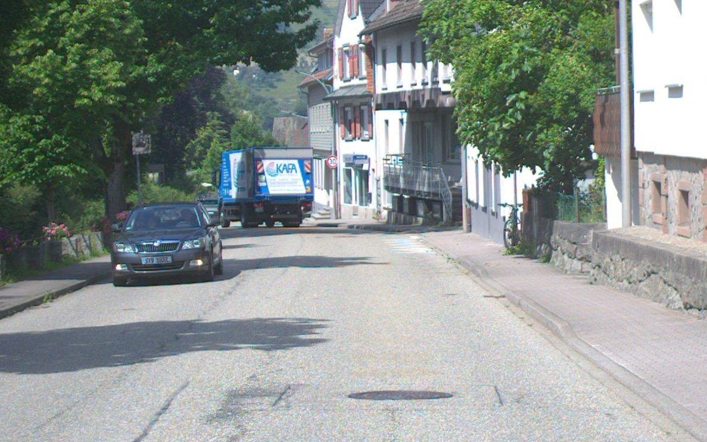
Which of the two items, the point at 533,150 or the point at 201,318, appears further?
the point at 533,150

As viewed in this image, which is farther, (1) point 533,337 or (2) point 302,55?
(2) point 302,55

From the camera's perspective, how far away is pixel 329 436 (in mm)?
13159

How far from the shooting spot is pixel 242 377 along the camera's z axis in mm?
17206

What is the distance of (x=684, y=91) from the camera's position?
27.1 metres

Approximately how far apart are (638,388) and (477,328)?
724 centimetres

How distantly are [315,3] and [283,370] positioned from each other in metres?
51.4

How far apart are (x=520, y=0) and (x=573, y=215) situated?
14.1 ft

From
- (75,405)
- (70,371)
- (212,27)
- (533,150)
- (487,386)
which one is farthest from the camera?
(212,27)

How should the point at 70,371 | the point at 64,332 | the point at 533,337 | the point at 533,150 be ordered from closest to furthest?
the point at 70,371, the point at 533,337, the point at 64,332, the point at 533,150

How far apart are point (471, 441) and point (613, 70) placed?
23.9 m

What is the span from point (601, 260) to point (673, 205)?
5.13 metres

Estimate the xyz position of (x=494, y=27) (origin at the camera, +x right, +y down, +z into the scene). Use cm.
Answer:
(282, -386, 4089)

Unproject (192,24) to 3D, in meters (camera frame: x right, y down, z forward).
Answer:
(-5.20, -6.30, 66.25)

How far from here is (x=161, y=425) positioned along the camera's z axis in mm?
13789

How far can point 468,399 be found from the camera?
15504 mm

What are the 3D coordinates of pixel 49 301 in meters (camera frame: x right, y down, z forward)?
(-4.56, 1.19, 30.71)

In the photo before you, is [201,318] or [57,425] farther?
[201,318]

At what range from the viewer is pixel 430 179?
76.0 meters

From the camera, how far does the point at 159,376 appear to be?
17.5 m

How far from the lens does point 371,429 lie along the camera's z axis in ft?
44.5

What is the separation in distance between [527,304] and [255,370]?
33.1ft

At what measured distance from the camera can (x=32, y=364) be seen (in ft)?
64.8
